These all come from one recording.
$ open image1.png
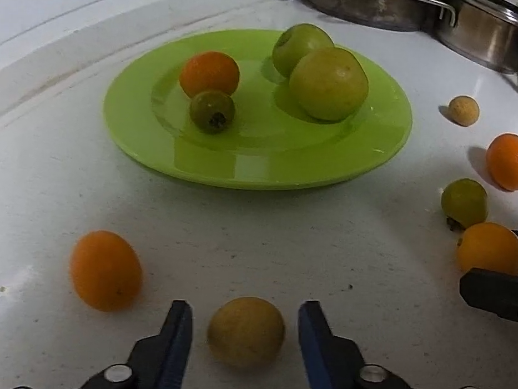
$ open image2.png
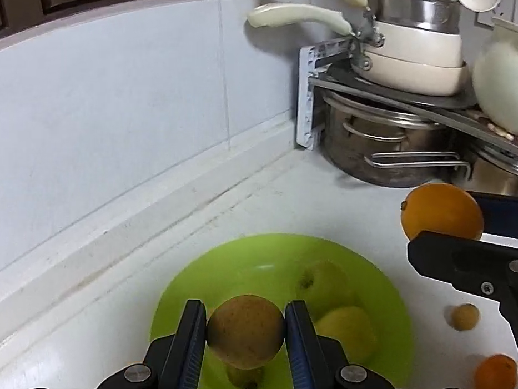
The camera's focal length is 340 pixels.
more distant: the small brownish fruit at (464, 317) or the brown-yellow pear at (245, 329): the small brownish fruit
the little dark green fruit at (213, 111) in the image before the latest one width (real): 3 cm
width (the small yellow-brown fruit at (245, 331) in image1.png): 3 cm
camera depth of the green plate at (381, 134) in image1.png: 20 cm
